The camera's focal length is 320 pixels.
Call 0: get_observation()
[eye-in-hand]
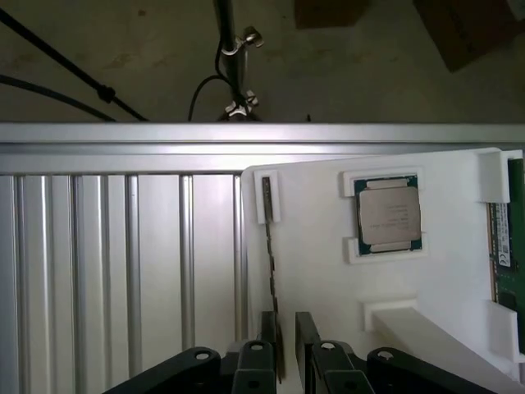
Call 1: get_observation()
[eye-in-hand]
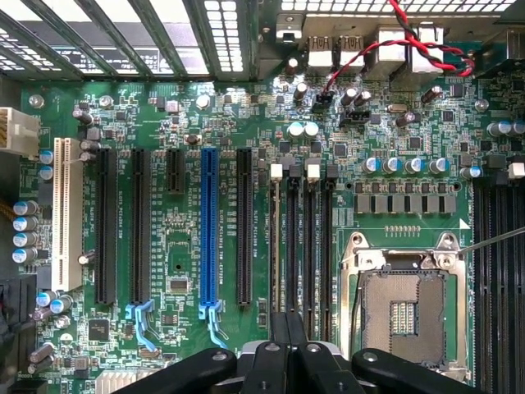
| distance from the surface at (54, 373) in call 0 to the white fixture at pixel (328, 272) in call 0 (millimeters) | 215 |
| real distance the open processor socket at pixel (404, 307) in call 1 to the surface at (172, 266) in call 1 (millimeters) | 142 |
